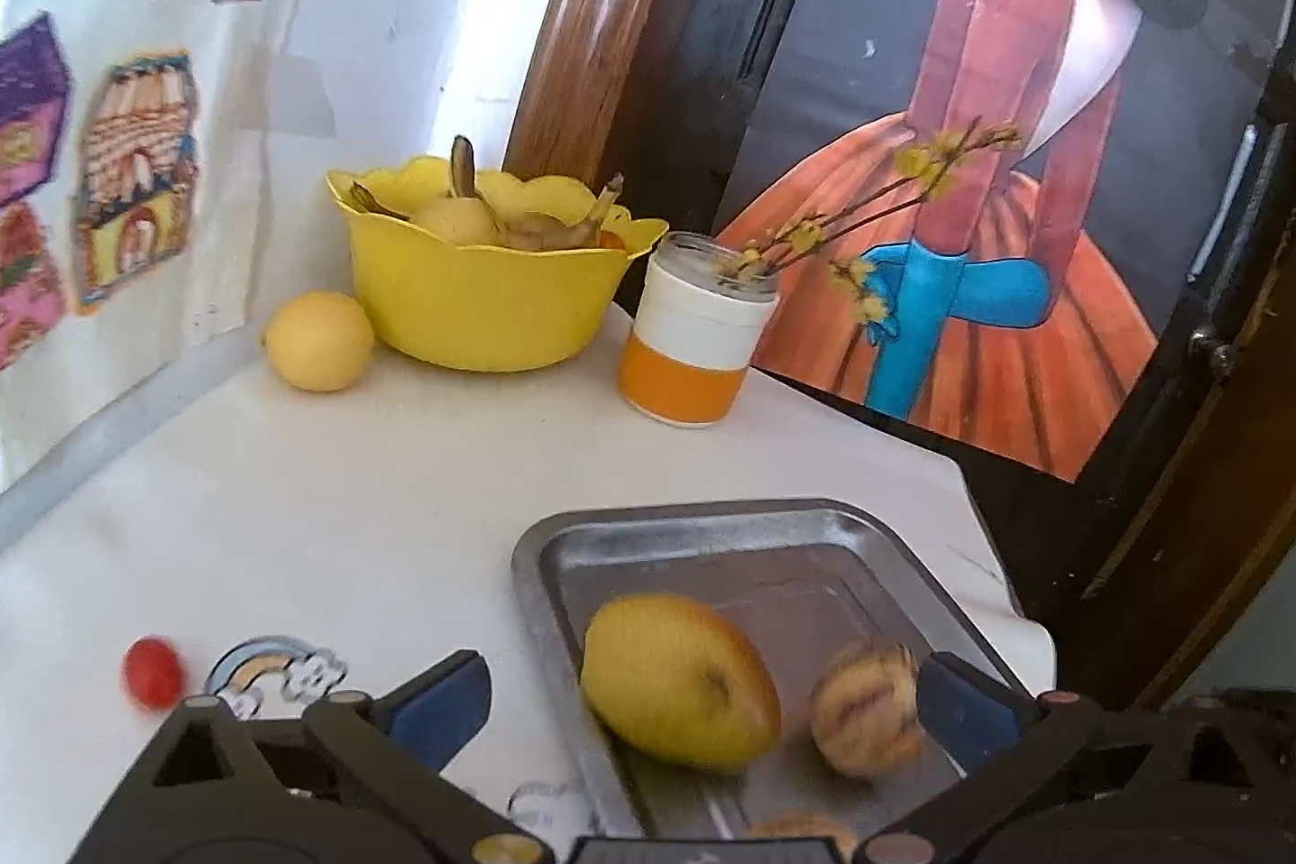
When handing tools across in bottom-to-top image order, which of the orange-and-white jar or the striped round fruit at (864,720) passes over last? Answer: The orange-and-white jar
If the arm picks up objects in order from the left of the image to the right, which does it grab first, the striped round fruit at (864,720) or the lemon? Answer: The lemon
Would a rightward swipe starting at the striped round fruit at (864,720), as seen by the camera, head toward the small red tomato at (152,669)? Answer: No
Looking from the camera, where would a wedge on the lemon stop it from drifting sideways into the orange-and-white jar, left or right? Answer: Right
With zero at the image's left edge, would a horizontal ruler reading at the yellow apple exceed one at the small red tomato at (152,669)? Answer: Yes
